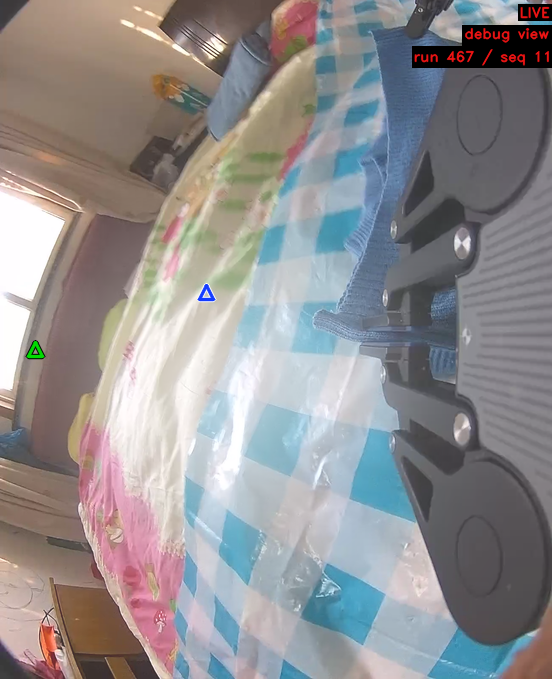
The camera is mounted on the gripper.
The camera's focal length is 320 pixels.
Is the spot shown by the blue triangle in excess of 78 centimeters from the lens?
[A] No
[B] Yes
A
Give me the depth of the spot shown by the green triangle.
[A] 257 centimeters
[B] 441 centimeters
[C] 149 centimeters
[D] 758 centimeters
C
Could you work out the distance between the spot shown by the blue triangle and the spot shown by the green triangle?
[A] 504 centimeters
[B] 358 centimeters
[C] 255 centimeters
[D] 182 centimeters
D
